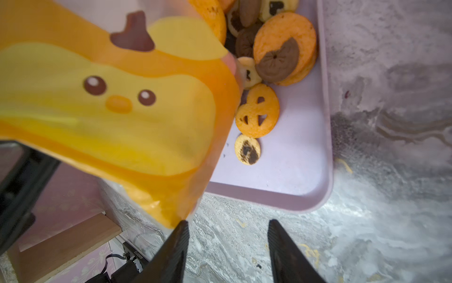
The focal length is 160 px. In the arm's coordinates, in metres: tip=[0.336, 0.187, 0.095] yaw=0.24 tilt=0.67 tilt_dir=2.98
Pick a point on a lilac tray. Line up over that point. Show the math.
Lilac tray: pixel (288, 181)
Where the gripper would land: (274, 179)
Gap right in the picture ≈ 0.013 m
Gap up in the picture ≈ 0.001 m
Picture right, in the arm's axes = (cos(yaw), sin(yaw)) = (cos(0.24), sin(0.24)) = (0.971, 0.238)
Picture up, in the arm's axes = (-sin(yaw), cos(yaw)) = (-0.238, 0.971)
Move = gap right * picture right + gap up * picture up = 0.013 * (0.971, 0.238) + 0.001 * (-0.238, 0.971) = (0.012, 0.004) m
New position = tip + move = (0.336, 0.187) + (0.012, 0.004) = (0.348, 0.191) m
Distance to move = sqrt(0.012^2 + 0.004^2) = 0.013 m
Already lined up (within 0.02 m)? 0.013 < 0.02, so yes
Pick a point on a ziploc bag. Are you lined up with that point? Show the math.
Ziploc bag: pixel (121, 99)
Where the gripper would land: (274, 179)
Gap right in the picture ≈ -0.032 m
Gap up in the picture ≈ 0.070 m
Picture right, in the arm's axes = (cos(yaw), sin(yaw)) = (cos(0.24), sin(0.24)) = (0.971, 0.238)
Picture up, in the arm's axes = (-sin(yaw), cos(yaw)) = (-0.238, 0.971)
Move = gap right * picture right + gap up * picture up = -0.032 * (0.971, 0.238) + 0.070 * (-0.238, 0.971) = (-0.048, 0.060) m
New position = tip + move = (0.336, 0.187) + (-0.048, 0.060) = (0.288, 0.247) m
Distance to move = sqrt((-0.048)^2 + 0.060^2) = 0.077 m
Lined up (within 0.02 m)? 0.077 >= 0.02, so no
